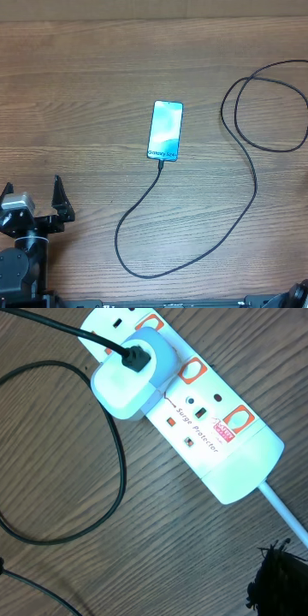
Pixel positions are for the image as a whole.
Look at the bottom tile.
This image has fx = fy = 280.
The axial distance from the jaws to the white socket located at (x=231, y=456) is 13 centimetres.
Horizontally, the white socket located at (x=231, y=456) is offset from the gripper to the right.
